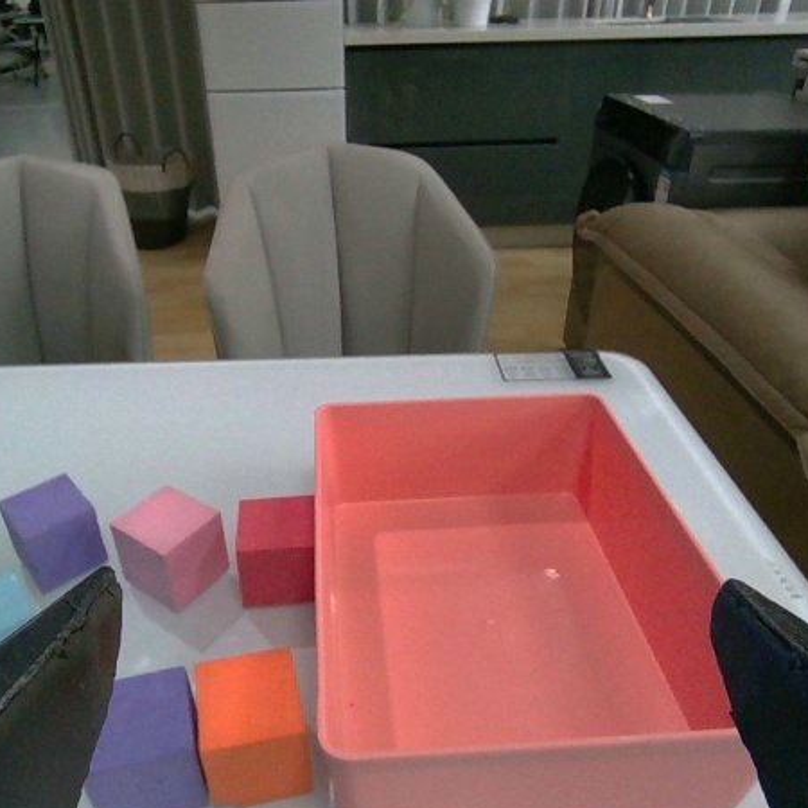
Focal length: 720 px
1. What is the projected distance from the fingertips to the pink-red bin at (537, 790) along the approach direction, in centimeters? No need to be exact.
15
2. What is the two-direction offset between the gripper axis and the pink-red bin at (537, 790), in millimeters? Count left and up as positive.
-85, -274
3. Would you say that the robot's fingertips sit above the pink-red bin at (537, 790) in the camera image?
yes
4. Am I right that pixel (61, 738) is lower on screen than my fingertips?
yes
